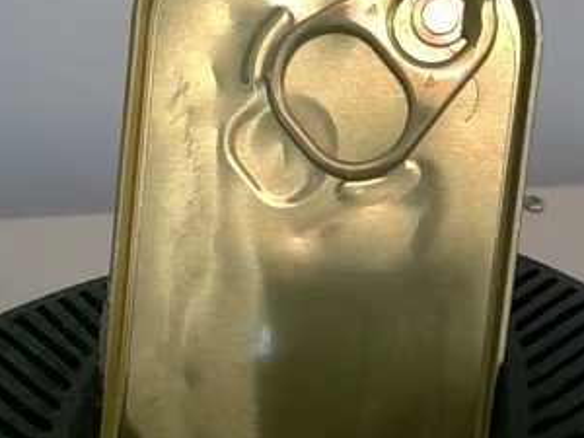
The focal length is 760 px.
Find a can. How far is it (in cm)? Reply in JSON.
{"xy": [331, 69], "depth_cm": 9.5}
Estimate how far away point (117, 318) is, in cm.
9.8
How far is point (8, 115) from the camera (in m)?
0.35
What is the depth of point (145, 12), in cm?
9.5
